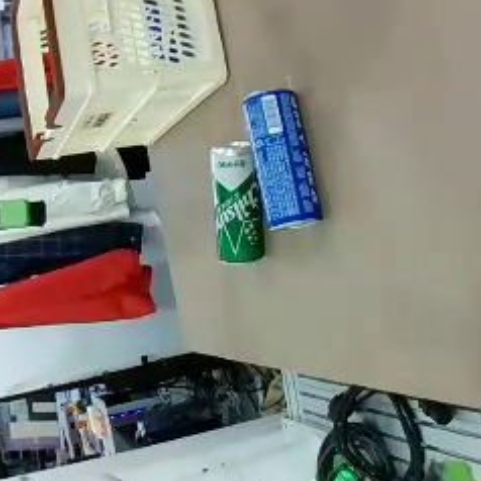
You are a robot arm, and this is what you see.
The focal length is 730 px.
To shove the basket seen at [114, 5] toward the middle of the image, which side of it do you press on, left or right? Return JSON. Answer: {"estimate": "left"}
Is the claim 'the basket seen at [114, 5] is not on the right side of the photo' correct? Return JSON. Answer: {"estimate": "yes"}
